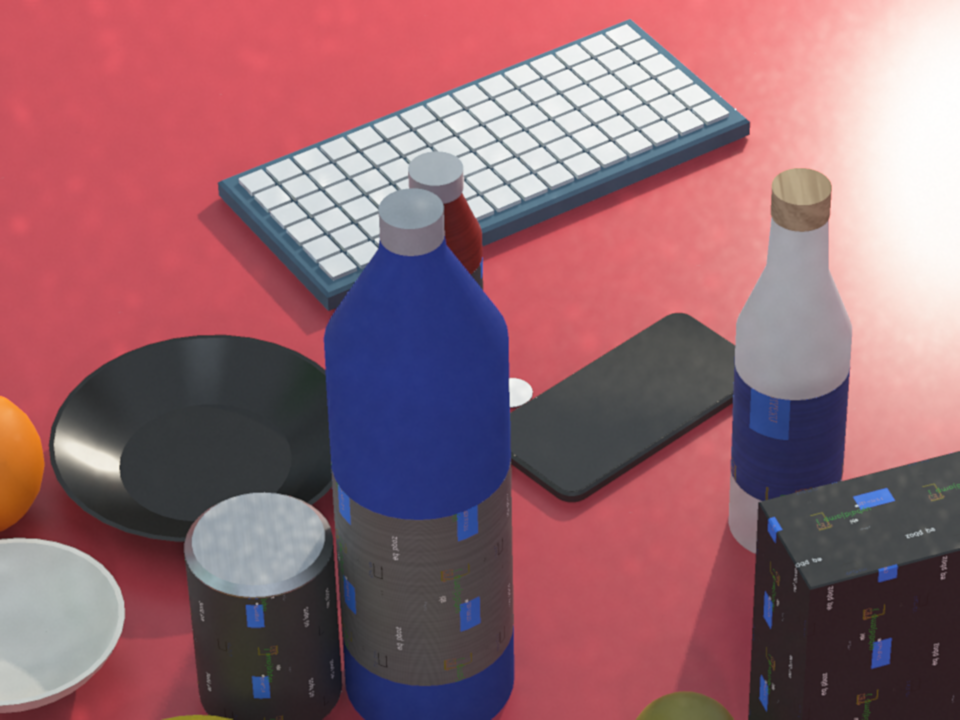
Question: Which is nearer in depth, the keyboard at (506,144) or the bottle at (790,360)? Answer in a sentence.
Answer: Between the keyboard at (506,144) and the bottle at (790,360), the one closer to the camera is the bottle.

Question: How far off is the can at (264,609) from whoever took this picture? Answer in a sentence.
Answer: The depth of the can at (264,609) is 173 centimeters.

Question: What's the distance from my viewpoint to the phone at (623,407)? Answer in a sentence.
Answer: Seen from the camera, the phone at (623,407) lies at a depth of 197 centimeters.

Question: Depth to point (788,370), please. Answer in a sentence.
Answer: The estimated depth of point (788,370) from the camera is 180 centimeters.

Question: What's the range from the camera to point (286,658)? Answer in a sentence.
Answer: The distance from the camera to point (286,658) is 175 centimeters.

Question: What distance is point (346,404) from the camera at? Answer in a sentence.
Answer: Point (346,404) is at a depth of 166 centimeters.

Question: Give an estimate of the distance between the keyboard at (506,144) and the phone at (623,407). Reply in plain English.
Answer: Straight-line distance, the keyboard at (506,144) to the phone at (623,407): 24 centimeters.

Question: More than 500 centimeters between the camera and point (860,290)?
Answer: Nope

